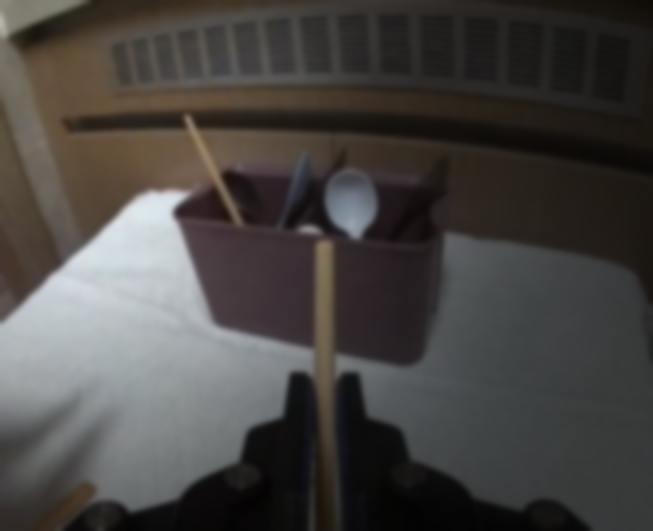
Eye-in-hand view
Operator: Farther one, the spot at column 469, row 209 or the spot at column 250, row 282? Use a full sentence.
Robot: Of the spot at column 469, row 209 and the spot at column 250, row 282, the one sitting further away is the spot at column 469, row 209.
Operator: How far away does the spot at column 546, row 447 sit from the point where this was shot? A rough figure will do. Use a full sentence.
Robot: Looking through the camera, the spot at column 546, row 447 is about 247 millimetres away.
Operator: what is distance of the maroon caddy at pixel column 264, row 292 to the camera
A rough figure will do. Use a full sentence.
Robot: From the viewpoint of this photo, the maroon caddy at pixel column 264, row 292 is 322 millimetres away.
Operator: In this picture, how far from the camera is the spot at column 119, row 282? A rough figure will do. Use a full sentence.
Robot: The spot at column 119, row 282 lies at roughly 428 millimetres from the camera.
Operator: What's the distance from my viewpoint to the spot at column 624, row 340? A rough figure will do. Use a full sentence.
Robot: The spot at column 624, row 340 is at a depth of 303 millimetres.
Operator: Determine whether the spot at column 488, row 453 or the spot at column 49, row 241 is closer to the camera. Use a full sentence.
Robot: Looking at the spot at column 488, row 453 and the spot at column 49, row 241, the camera sits closer to the spot at column 488, row 453.
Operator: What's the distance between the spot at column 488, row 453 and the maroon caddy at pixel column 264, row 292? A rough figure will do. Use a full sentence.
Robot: The actual distance between the spot at column 488, row 453 and the maroon caddy at pixel column 264, row 292 is close to 187 millimetres.
